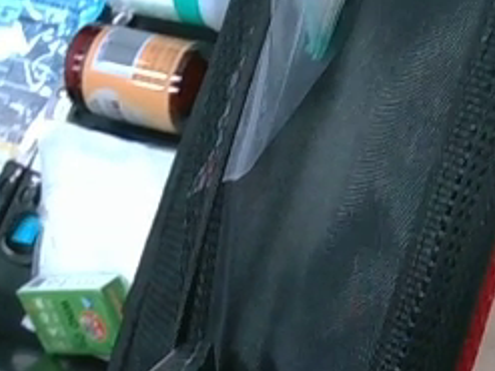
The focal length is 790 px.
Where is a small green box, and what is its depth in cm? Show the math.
Pixel: (75, 311)
Edge pixels: (68, 353), (74, 275)
Span in pixels = √((74 − 68)² + (353 − 275)²) = 78 px
Physical span ≈ 3.8 cm
Distance from the camera = focal length × physical span / span in pixels = 790 × 3.8 / 78 = 38.5 cm
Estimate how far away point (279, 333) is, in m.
0.131
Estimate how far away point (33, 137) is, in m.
0.403
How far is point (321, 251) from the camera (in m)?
0.126
